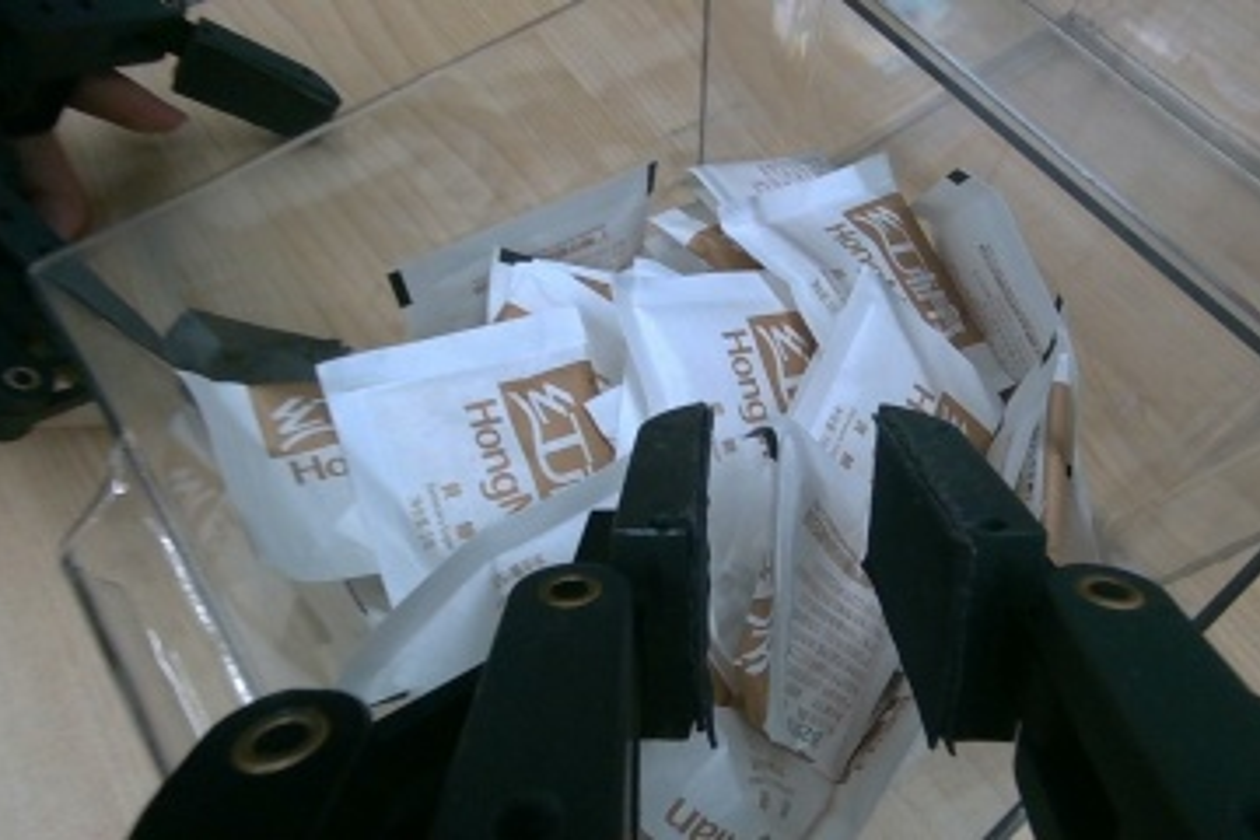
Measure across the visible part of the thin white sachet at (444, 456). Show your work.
True span ≈ 4.3 cm
Endpoints: (356, 483), (587, 413)
Span in the image = √((587 − 356)² + (483 − 413)²) = 241 px
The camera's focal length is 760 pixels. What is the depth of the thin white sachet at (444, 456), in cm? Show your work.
Depth = focal length × true span ÷ span in the image = 760 × 4.3 ÷ 241 = 13.6 cm
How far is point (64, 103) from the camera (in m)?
0.199
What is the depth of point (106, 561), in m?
0.101
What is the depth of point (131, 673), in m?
0.097
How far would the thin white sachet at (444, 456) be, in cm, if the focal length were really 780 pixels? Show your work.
Depth = focal length × true span ÷ span in the image = 780 × 4.3 ÷ 241 = 13.9 cm
